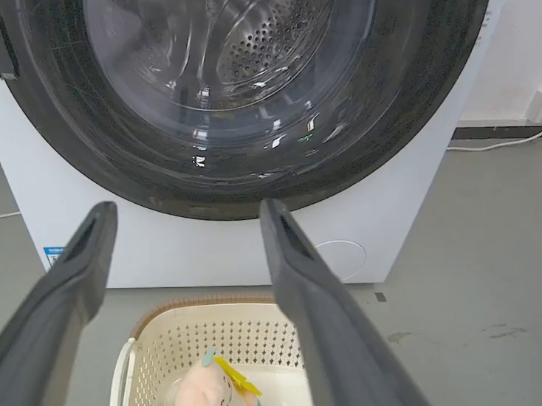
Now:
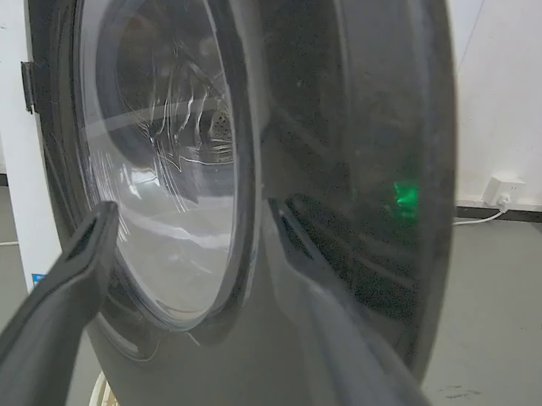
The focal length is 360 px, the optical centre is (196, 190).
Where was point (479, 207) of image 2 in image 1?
[522, 125]
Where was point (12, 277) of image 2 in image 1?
[24, 248]
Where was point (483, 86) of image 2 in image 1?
out of view
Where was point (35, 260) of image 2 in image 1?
[42, 233]
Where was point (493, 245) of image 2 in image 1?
[537, 167]
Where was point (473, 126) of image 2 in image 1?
[517, 34]
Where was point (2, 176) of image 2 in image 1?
hidden
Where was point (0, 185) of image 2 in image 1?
hidden
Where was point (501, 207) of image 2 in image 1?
out of view
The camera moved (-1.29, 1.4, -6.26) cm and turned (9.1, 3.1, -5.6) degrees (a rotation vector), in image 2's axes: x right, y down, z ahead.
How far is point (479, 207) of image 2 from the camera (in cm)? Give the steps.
In image 1: (522, 125)
Lens distortion: too large to triangulate
Depth ≈ 114.2 cm
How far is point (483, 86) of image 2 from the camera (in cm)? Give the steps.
In image 1: out of view, so can't triangulate
Depth ≈ 97.4 cm
